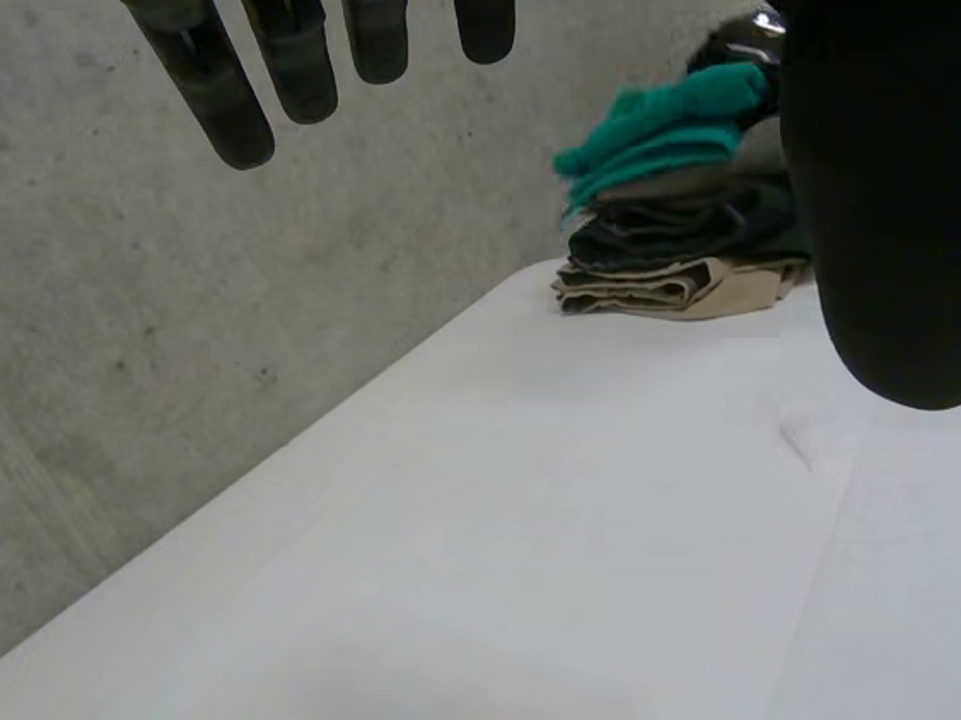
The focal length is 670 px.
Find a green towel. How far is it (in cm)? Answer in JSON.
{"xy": [683, 123], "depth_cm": 58.2}
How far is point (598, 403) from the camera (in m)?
0.51
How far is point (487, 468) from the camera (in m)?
0.48
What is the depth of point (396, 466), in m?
0.54
